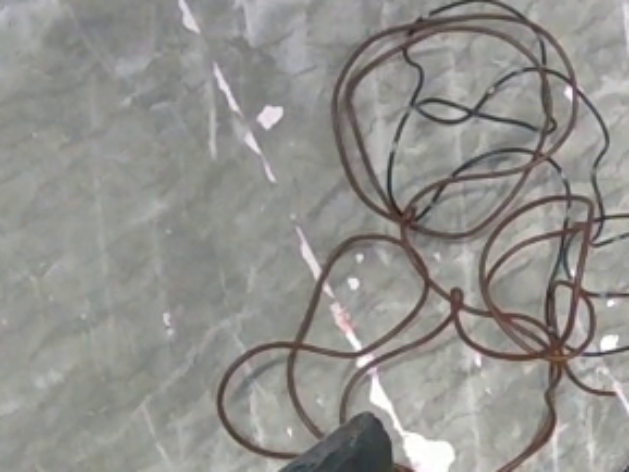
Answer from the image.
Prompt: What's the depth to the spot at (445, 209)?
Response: 32.7 centimetres

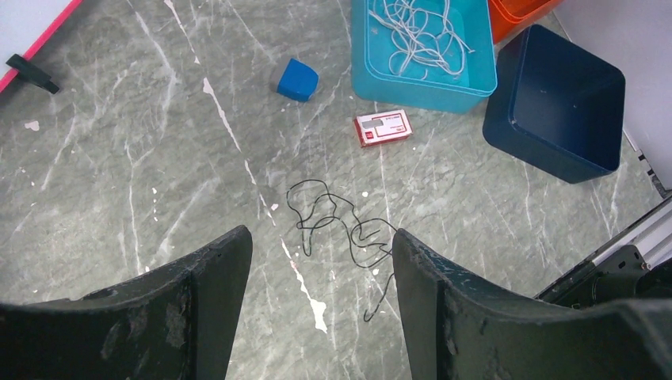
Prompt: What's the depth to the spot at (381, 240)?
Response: 41.9 centimetres

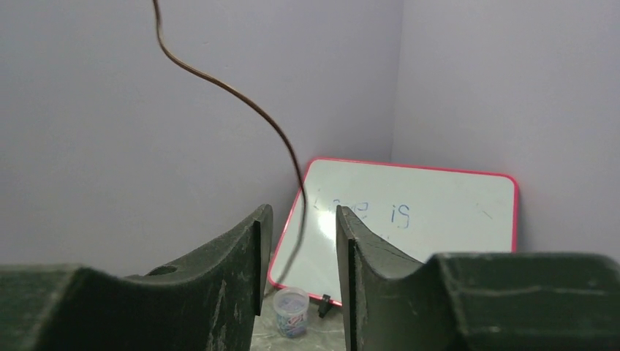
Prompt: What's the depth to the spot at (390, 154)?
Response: 86.2 centimetres

